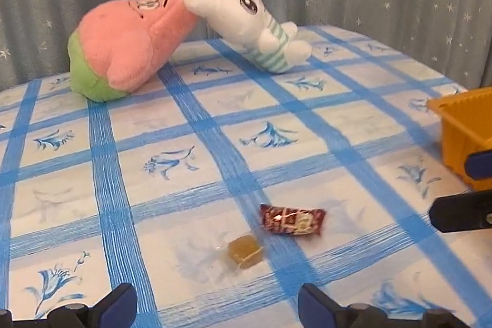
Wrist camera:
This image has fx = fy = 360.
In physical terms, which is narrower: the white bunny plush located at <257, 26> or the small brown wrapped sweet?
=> the small brown wrapped sweet
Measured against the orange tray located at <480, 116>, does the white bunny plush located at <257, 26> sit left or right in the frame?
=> left
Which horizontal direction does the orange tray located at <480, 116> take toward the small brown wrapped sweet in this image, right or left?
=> left
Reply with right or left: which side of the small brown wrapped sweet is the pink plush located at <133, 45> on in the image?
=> left
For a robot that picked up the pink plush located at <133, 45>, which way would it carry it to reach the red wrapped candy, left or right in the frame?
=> right
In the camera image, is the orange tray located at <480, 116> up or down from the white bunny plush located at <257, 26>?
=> down
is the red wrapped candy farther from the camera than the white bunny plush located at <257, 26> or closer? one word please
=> closer
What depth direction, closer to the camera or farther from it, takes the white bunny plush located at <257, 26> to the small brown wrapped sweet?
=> closer
